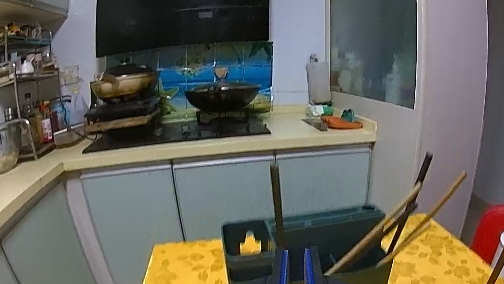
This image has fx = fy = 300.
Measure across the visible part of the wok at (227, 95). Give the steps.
Real size ≈ 28.2 cm
Edge pixels: (189, 102), (258, 91)
Size in the image = √((258 - 189)² + (102 - 91)²) = 70 px
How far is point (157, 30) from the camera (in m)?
1.12
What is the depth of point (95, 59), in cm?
117.6
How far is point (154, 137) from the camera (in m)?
1.04
